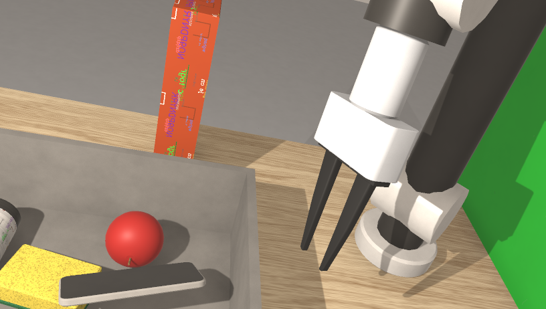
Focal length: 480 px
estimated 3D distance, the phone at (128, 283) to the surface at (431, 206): 415 mm
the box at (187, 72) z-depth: 628 mm
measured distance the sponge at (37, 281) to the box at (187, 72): 303 mm
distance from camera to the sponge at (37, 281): 547 mm
